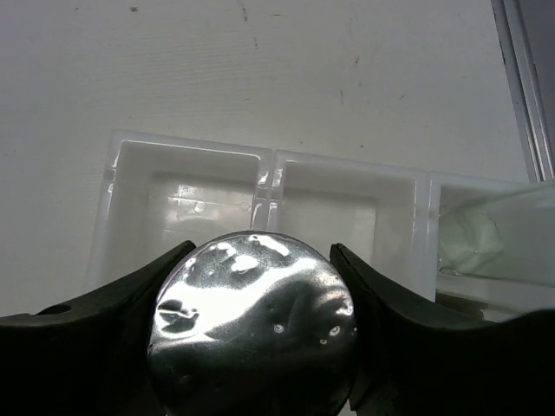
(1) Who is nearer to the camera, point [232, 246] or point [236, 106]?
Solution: point [232, 246]
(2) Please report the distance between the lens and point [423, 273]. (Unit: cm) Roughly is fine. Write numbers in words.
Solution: twenty-five centimetres
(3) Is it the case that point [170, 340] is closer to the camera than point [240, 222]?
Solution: yes
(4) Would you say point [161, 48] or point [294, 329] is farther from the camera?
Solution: point [161, 48]
